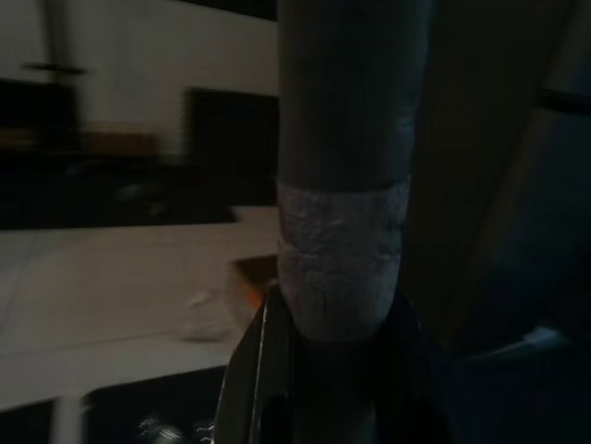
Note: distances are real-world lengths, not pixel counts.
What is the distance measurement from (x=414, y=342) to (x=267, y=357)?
27mm

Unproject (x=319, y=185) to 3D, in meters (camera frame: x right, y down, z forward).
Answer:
(0.004, -0.006, 0.062)

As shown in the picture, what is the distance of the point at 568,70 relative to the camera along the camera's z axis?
2.938ft

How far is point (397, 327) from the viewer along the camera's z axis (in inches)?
2.81

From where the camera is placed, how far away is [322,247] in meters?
0.07

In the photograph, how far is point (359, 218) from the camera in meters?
0.06

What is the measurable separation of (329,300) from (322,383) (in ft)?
0.07

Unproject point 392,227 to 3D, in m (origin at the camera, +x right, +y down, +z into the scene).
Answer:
(0.017, 0.001, 0.065)

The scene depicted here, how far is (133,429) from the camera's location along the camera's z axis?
876 millimetres

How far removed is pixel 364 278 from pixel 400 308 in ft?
0.05

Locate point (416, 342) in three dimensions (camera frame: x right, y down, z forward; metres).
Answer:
(0.022, 0.022, 0.068)

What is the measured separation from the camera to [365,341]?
7.3 centimetres

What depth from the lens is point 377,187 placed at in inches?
2.44

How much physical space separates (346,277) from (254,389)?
0.03 m

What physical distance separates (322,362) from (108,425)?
1017 millimetres

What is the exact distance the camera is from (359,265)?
0.07m

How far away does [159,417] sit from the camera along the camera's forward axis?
0.90 meters
